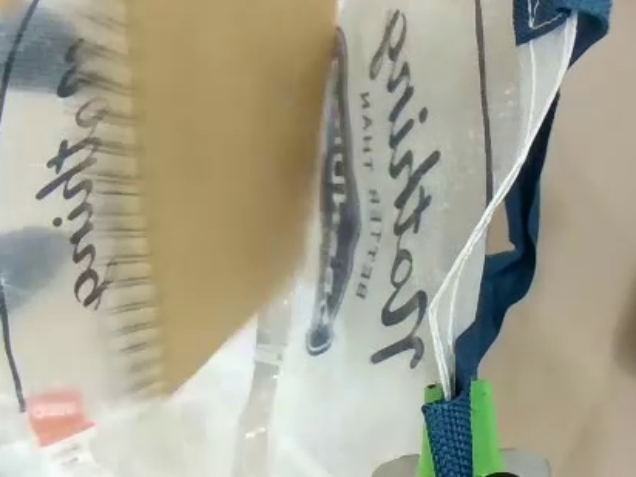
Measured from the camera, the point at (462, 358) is 12.7 cm away.
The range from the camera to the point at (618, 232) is 30.1 cm.
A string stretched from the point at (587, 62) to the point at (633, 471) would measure 26.0 cm.
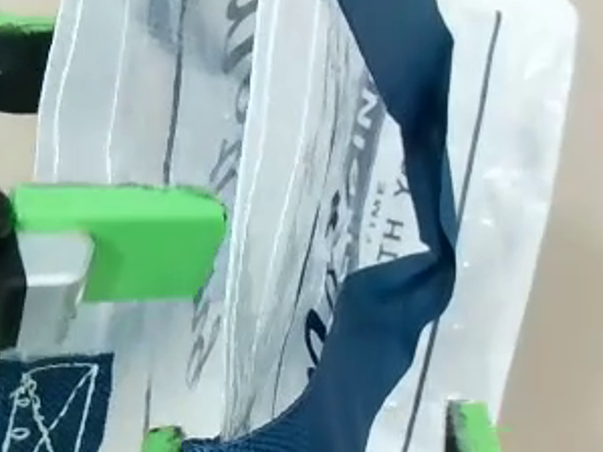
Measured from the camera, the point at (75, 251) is 11.6 cm away.
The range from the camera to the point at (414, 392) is 35.4 cm.
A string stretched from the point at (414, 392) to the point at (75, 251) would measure 26.7 cm.
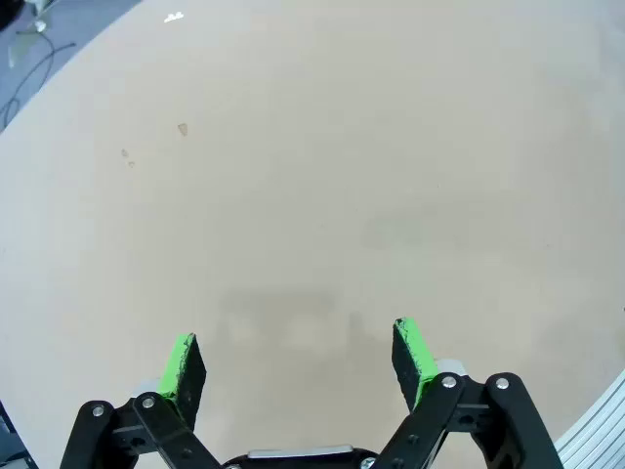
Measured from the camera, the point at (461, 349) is 23.9 cm away.
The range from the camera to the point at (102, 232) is 26.9 cm.
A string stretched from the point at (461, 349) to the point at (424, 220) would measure 9.9 cm.
